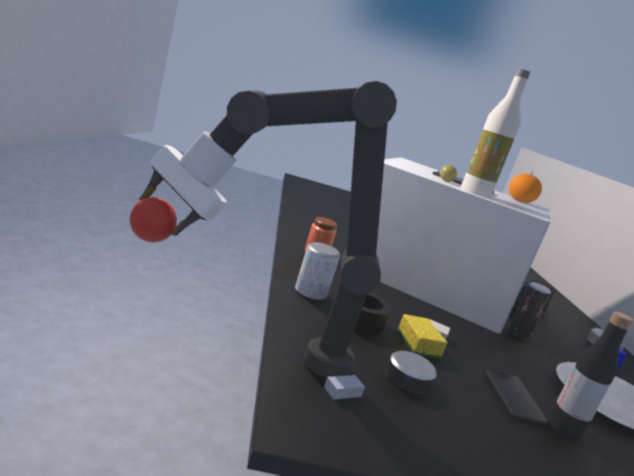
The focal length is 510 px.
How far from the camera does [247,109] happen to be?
0.758 metres

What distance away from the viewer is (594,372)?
2.831 ft

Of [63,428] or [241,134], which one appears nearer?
[241,134]

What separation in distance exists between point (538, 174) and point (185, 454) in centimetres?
171.1

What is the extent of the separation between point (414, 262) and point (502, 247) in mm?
216

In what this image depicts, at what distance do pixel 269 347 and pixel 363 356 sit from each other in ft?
0.604

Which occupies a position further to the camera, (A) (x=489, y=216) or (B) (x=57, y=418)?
(B) (x=57, y=418)

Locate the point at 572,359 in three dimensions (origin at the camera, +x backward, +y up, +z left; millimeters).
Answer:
(-1239, -293, -615)

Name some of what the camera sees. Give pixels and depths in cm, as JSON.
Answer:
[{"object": "bottle", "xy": [590, 380], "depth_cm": 86.8}, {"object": "sponge", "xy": [422, 336], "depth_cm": 101.5}, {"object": "jar", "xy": [322, 232], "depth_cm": 135.5}, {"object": "phone", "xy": [516, 397], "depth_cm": 96.0}]

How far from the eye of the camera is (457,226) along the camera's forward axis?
125.5 cm

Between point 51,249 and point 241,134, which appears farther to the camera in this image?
point 51,249

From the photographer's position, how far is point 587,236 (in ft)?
5.642

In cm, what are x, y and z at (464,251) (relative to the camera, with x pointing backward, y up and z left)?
(-125.8, -3.4, -36.1)

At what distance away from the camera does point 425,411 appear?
845 millimetres

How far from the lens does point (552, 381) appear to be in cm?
109.4

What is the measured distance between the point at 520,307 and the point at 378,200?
67.9cm

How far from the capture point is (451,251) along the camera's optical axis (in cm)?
127.1

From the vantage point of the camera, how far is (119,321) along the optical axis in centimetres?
217.1
